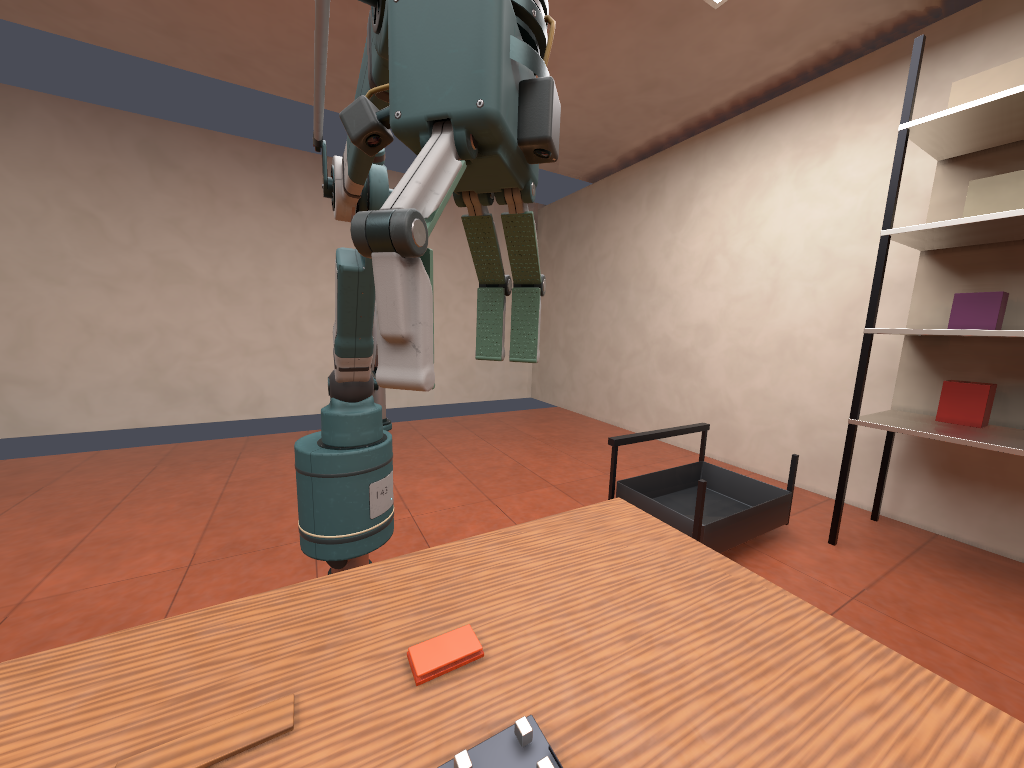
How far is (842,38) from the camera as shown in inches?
109.03

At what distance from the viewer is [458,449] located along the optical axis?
4015mm

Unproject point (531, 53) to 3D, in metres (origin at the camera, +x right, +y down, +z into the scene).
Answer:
(0.011, -0.187, 0.211)

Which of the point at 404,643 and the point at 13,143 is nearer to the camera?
the point at 404,643

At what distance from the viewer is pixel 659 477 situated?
2.770 metres

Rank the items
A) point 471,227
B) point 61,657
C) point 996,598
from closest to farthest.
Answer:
point 471,227
point 61,657
point 996,598

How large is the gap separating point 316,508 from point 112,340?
511.2cm

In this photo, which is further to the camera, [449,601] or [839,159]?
[839,159]

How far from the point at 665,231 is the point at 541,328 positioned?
2777mm

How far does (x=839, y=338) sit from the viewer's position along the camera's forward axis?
298.1cm

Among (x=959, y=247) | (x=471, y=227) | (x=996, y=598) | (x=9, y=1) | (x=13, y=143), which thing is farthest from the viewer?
(x=13, y=143)

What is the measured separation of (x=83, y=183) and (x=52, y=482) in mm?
3198

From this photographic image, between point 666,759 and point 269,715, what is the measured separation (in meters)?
0.515

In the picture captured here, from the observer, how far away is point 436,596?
728 millimetres

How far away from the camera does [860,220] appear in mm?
2836

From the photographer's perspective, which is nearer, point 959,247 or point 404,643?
point 404,643

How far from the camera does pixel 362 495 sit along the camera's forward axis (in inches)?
44.29

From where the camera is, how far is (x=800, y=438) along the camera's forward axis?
10.665ft

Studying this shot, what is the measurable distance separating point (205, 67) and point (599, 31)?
3.421 metres

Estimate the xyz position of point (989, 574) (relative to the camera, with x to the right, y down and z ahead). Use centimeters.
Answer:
(274.7, 109.6, 214.0)

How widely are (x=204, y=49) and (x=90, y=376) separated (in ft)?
11.917

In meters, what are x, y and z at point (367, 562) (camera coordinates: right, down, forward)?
(-0.497, 0.614, 1.278)

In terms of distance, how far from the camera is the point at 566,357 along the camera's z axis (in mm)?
6092
